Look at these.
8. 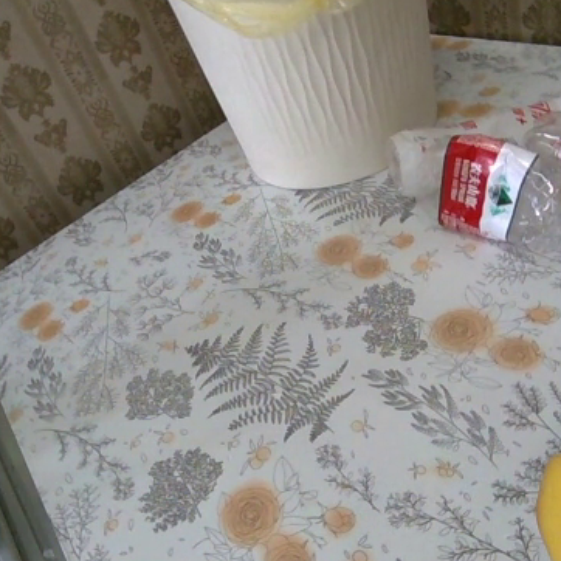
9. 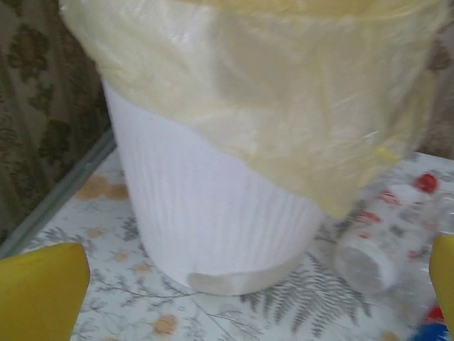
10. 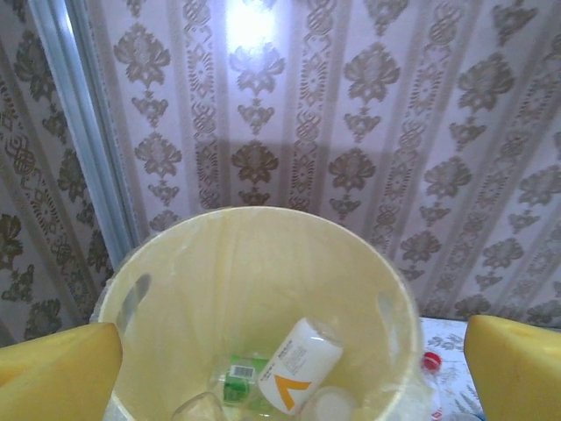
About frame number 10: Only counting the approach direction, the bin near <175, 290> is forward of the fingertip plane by 24 centimeters.
